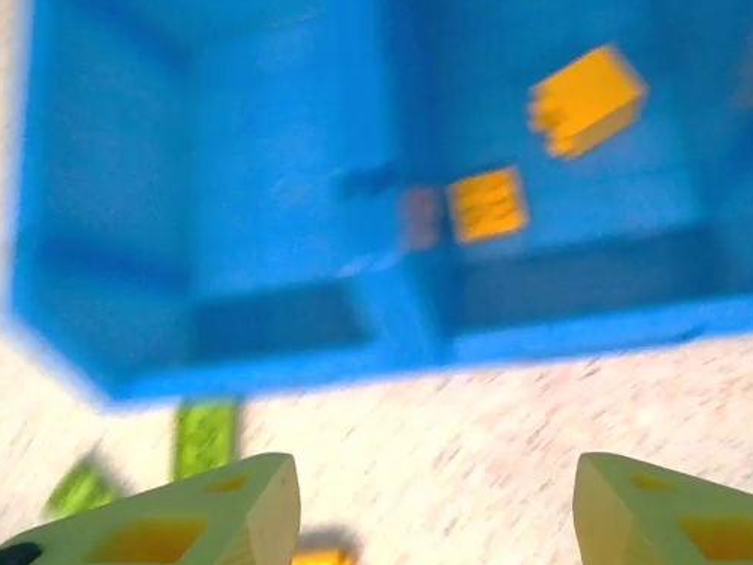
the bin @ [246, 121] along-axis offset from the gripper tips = 0.29 m
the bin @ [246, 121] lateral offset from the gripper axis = 0.11 m left
